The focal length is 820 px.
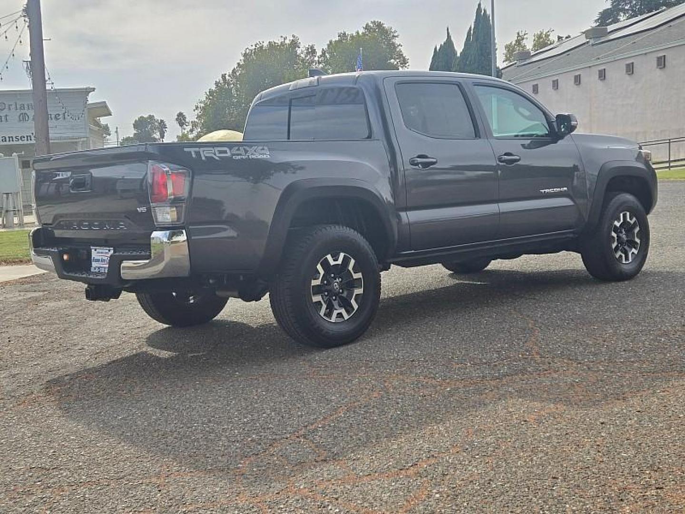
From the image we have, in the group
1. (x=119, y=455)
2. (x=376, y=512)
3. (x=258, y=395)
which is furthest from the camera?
(x=258, y=395)

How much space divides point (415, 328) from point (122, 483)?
3141mm

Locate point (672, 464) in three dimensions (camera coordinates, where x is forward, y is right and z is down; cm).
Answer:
(345, 140, 88)

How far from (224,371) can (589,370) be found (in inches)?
90.5

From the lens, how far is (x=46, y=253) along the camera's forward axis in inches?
228

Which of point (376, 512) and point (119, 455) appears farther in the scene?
point (119, 455)

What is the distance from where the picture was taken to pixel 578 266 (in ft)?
29.9

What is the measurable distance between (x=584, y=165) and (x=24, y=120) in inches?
1272

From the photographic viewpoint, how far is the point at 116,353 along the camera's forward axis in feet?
20.1

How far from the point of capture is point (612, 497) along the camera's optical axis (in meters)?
3.15

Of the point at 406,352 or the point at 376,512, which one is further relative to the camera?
the point at 406,352

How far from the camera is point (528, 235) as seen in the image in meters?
7.18

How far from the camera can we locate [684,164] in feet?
112

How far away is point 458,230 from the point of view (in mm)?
6555

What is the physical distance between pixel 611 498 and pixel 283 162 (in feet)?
10.4

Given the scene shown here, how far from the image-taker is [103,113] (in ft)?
131

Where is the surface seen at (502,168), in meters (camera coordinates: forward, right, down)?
(6.90, 1.35, -0.75)

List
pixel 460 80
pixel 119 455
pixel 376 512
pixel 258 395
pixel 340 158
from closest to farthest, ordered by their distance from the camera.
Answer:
pixel 376 512, pixel 119 455, pixel 258 395, pixel 340 158, pixel 460 80

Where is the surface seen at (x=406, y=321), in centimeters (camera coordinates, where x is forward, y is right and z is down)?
(655, 51, 52)

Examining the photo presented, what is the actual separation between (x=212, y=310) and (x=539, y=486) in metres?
4.20

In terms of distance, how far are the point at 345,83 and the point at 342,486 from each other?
12.8 feet

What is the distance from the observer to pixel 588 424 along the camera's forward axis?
3941 millimetres

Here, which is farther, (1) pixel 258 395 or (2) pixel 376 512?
(1) pixel 258 395
